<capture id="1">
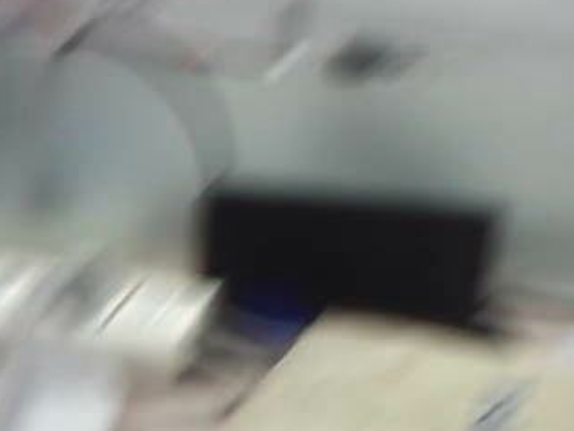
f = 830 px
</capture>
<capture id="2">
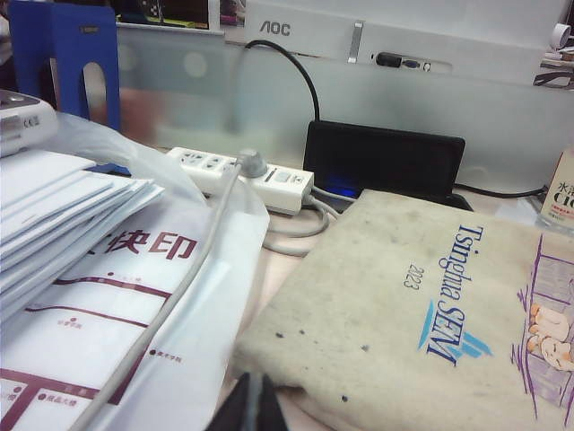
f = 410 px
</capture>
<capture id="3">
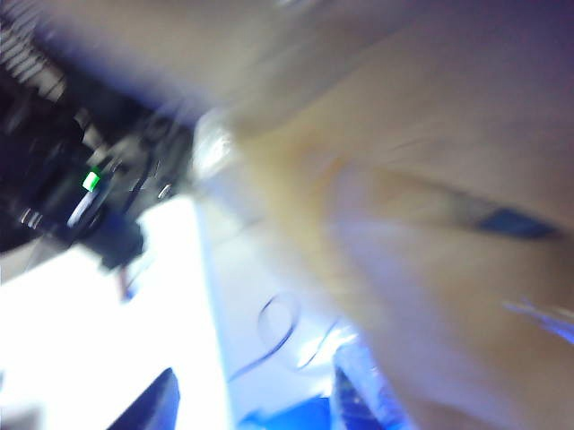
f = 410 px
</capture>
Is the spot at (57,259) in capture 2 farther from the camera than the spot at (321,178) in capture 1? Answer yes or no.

no

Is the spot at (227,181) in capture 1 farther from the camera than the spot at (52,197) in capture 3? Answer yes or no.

yes

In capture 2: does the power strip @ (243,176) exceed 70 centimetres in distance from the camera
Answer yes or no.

no

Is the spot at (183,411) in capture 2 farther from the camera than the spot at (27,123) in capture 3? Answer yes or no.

no

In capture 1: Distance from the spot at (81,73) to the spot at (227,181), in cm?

about 12.9 centimetres

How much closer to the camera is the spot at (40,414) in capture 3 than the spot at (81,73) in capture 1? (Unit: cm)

23.1 centimetres

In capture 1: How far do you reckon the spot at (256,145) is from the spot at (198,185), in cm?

about 5.6 centimetres

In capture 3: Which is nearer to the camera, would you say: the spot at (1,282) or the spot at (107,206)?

the spot at (107,206)

